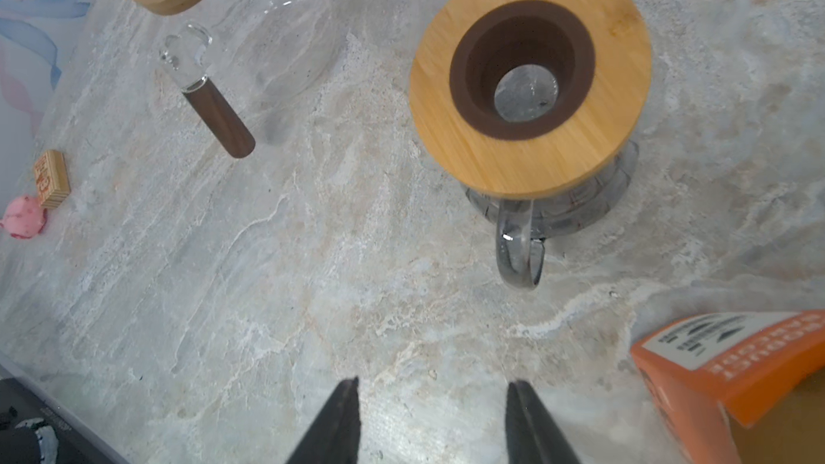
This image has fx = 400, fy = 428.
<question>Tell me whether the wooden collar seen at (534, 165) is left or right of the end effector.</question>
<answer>right</answer>
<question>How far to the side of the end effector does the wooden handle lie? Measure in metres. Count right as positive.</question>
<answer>-0.152</answer>
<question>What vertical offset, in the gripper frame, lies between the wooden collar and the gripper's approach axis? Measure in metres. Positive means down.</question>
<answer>-0.021</answer>
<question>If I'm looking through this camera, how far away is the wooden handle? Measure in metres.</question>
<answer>0.289</answer>
